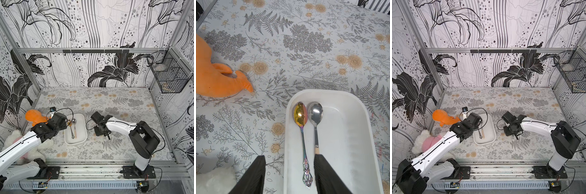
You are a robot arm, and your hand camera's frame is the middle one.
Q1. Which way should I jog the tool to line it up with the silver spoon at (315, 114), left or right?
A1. right

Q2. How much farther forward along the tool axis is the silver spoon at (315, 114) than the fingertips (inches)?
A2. 5.8 in

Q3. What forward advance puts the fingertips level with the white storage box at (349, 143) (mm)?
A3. 122 mm

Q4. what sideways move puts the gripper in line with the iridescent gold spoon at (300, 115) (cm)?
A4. right 2.9 cm

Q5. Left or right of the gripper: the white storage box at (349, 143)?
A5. right

